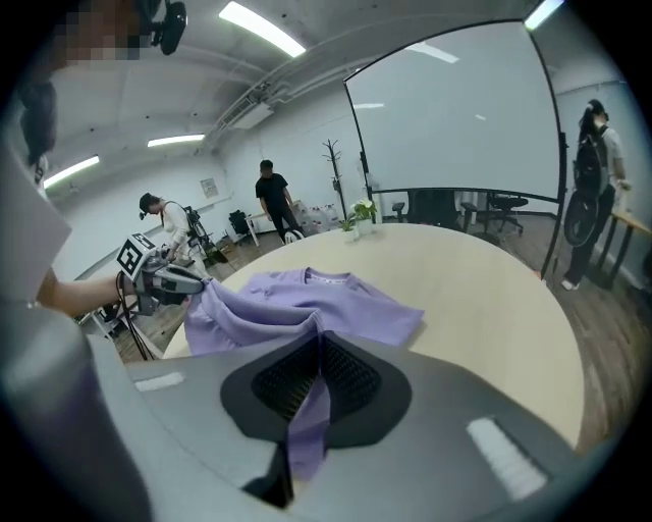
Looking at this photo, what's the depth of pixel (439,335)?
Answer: ~19.4 centimetres.
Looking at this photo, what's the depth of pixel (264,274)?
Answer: ~46.0 centimetres.
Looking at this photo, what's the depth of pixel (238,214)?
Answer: ~444.5 centimetres.
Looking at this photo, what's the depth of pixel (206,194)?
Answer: ~374.0 centimetres.
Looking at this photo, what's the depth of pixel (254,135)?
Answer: ~318.2 centimetres.
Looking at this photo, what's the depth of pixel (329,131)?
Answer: ~251.0 centimetres.
